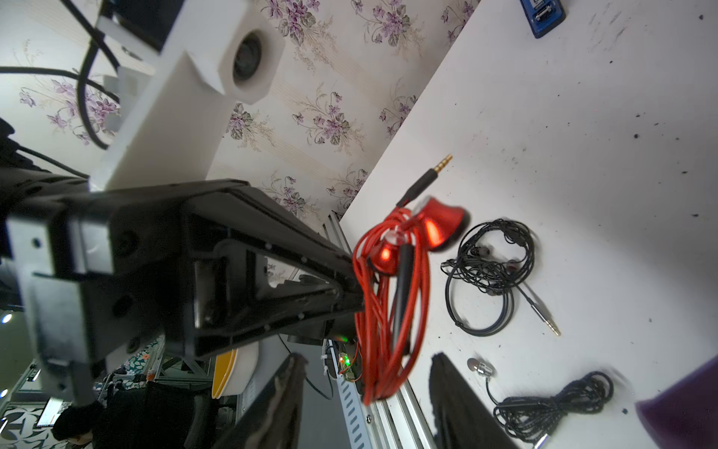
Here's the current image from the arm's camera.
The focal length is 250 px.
- What's the depth to the spot at pixel (192, 147)? (in m) Answer in JSON.
- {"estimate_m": 0.107}
- Estimate how far from the lens the spot at pixel (301, 81) is. (in m) Answer in JSON.
- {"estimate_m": 0.521}
- Now find how far the spot at pixel (150, 84) is from the spot at pixel (339, 387). (in m) Answer in JSON.
- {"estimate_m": 0.452}
- From this vantage point, how far off is the spot at pixel (131, 322)? (in m) Answer in JSON.
- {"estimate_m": 0.085}
- What is the range offset of the spot at pixel (542, 118) behind the spot at pixel (150, 84)? (in m) Answer in JSON.
- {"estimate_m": 0.231}
- Estimate the camera's range to the spot at pixel (165, 217). (in m) Answer in JSON.
- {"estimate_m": 0.087}
- How far is the spot at pixel (339, 387) from where the picture was taken? (in m) Answer in JSON.
- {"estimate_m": 0.421}
